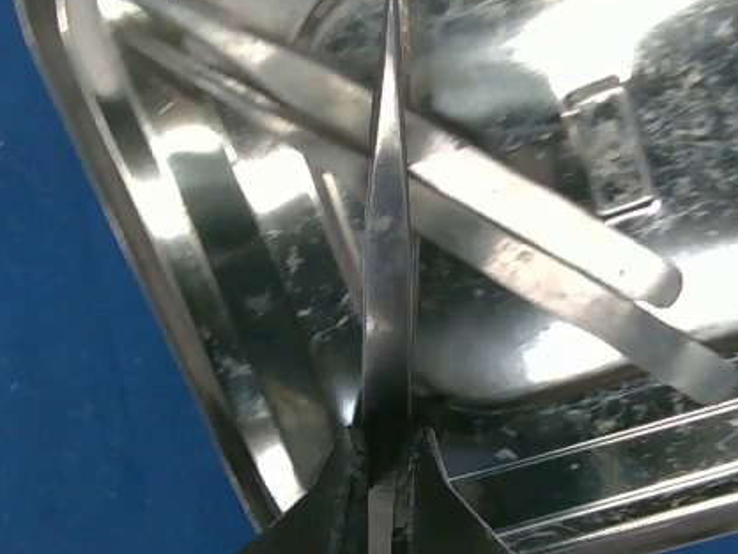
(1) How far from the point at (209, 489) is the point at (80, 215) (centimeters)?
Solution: They're about 6.5 centimeters apart.
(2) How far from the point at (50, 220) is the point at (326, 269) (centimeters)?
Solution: They're about 5.7 centimeters apart.
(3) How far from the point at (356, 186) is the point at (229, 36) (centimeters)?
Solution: They're about 3.6 centimeters apart.
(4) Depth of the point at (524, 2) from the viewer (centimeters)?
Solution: I'd say 12.7 centimeters.
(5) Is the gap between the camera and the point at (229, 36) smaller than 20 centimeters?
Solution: Yes
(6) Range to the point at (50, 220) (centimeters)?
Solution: Around 14.7 centimeters.
